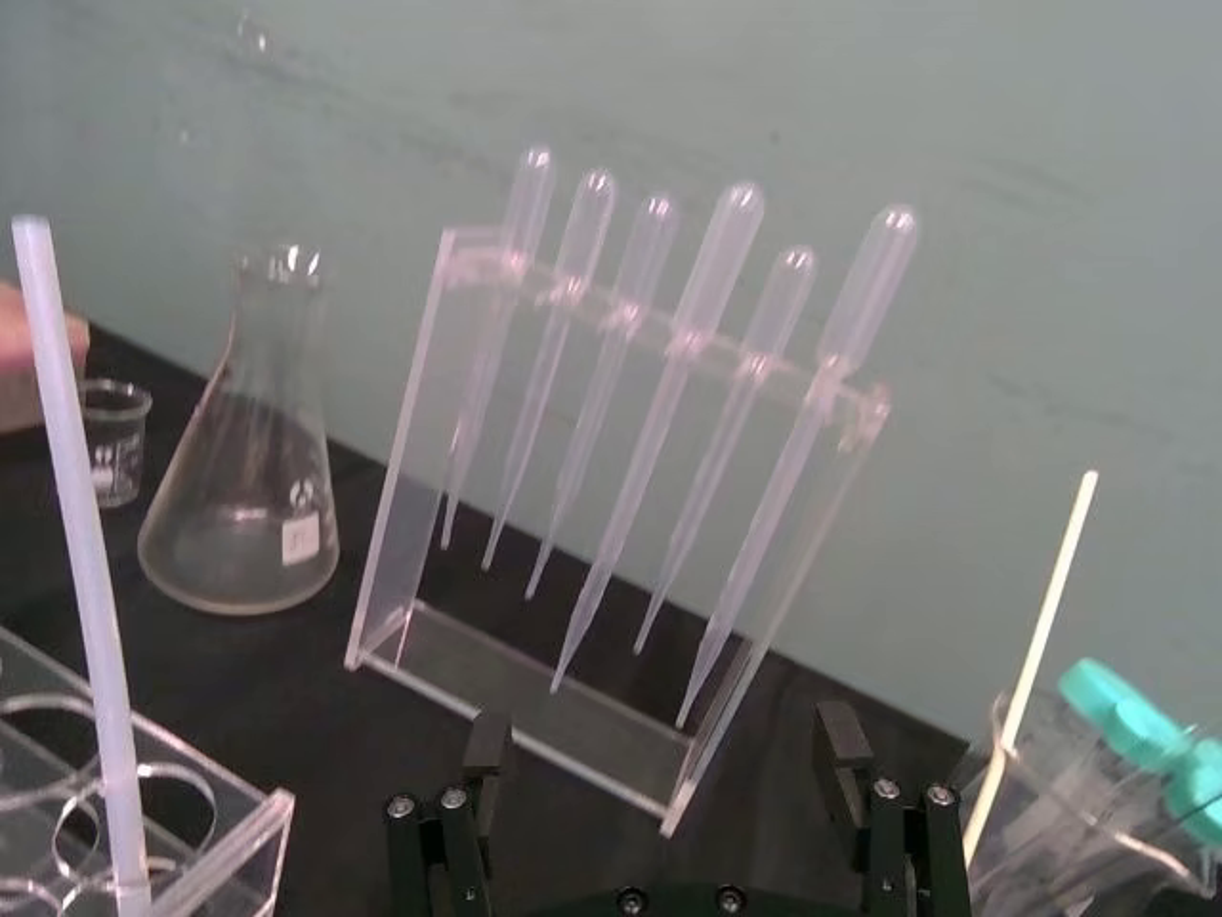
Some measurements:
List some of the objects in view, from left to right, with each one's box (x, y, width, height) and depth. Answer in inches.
1. white plastic rod: [11, 216, 140, 701], 6.4 in
2. small glass beaker: [78, 378, 75, 130], 13.6 in
3. glass Erlenmeyer flask: [137, 245, 201, 370], 12.4 in
4. clear acrylic pipette rack: [346, 225, 544, 610], 10.8 in
5. plastic transfer pipette: [441, 147, 113, 401], 10.0 in
6. plastic transfer pipette: [483, 170, 132, 399], 9.8 in
7. plastic transfer pipette: [525, 197, 153, 401], 9.2 in
8. plastic transfer pipette: [552, 183, 212, 509], 8.8 in
9. plastic transfer pipette: [634, 246, 183, 407], 9.0 in
10. plastic transfer pipette: [676, 206, 242, 522], 9.0 in
11. white plastic rod: [962, 470, 136, 397], 10.7 in

